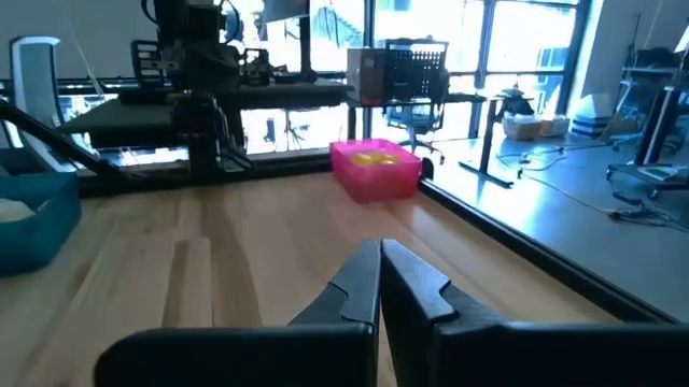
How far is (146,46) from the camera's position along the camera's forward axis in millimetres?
433

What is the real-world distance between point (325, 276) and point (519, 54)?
518.4cm

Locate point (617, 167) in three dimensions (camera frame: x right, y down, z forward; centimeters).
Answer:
(259.4, -26.9, 338.7)

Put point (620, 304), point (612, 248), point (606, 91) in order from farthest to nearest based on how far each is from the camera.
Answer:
point (606, 91) → point (612, 248) → point (620, 304)

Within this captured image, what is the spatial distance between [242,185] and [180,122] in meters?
0.155

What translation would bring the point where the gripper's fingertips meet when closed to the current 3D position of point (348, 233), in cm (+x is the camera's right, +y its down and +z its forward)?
(-1.6, 3.6, 38.2)

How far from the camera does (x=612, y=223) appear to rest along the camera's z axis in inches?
97.65

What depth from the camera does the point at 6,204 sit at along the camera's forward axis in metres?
0.428

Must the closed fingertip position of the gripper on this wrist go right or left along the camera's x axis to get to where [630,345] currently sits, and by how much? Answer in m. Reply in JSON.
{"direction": "right", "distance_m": 0.017}

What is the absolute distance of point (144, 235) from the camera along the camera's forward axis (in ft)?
1.565

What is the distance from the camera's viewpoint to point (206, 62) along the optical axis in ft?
1.453

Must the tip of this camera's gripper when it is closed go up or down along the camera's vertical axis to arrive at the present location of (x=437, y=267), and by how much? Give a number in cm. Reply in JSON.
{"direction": "down", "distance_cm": 6.8}

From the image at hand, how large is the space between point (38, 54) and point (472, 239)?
2.198 metres

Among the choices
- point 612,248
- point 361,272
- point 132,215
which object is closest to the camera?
point 361,272

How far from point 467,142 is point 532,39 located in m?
1.728

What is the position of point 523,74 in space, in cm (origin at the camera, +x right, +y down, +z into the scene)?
(234.6, -164.1, 474.9)

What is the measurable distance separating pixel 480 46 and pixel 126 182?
4.694 m

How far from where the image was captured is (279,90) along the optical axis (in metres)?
1.036

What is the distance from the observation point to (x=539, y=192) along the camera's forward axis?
9.967 feet

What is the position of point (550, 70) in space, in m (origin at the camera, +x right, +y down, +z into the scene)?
(2.765, -1.732, 4.830)

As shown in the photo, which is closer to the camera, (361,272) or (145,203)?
(361,272)

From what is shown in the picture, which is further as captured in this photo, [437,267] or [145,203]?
[145,203]

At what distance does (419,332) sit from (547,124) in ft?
17.625

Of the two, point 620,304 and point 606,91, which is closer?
point 620,304

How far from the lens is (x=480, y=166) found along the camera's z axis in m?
3.543

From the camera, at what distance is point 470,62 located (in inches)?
176.11

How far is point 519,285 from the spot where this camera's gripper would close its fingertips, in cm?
33.3
